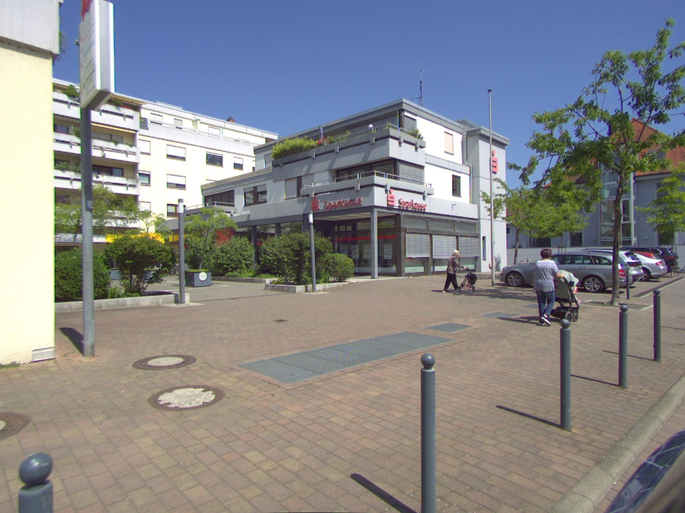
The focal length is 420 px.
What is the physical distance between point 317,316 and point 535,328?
4.36 metres

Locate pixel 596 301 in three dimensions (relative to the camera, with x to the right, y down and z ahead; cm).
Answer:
(757, 128, 1326)

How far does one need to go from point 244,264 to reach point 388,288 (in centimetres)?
1105

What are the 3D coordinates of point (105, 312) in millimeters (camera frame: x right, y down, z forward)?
(-5974, 1356, 10360)

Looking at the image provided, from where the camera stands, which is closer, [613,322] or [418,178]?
[613,322]

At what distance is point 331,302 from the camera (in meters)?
12.0

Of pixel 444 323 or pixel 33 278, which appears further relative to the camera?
pixel 444 323

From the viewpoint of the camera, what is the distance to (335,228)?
25.8 m

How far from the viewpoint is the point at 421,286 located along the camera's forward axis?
56.5 feet

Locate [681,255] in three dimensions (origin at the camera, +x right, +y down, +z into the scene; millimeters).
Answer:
(23423, -57, 30997)

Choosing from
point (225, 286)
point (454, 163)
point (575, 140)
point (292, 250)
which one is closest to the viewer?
point (575, 140)

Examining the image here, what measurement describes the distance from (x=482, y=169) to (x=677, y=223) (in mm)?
11795

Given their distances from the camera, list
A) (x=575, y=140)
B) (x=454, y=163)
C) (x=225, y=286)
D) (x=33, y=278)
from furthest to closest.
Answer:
1. (x=454, y=163)
2. (x=225, y=286)
3. (x=575, y=140)
4. (x=33, y=278)

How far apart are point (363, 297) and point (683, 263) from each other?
29.1m

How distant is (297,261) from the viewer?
56.4 ft

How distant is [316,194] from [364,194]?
11.3 feet

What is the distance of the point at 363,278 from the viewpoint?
20225 mm

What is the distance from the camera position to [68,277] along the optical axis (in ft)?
35.1

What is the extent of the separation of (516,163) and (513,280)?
5.83 metres

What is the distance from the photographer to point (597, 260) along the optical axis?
1614 centimetres

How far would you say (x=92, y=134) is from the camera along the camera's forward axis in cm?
557

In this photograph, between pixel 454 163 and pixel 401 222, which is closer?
pixel 401 222

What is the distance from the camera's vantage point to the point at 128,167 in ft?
118
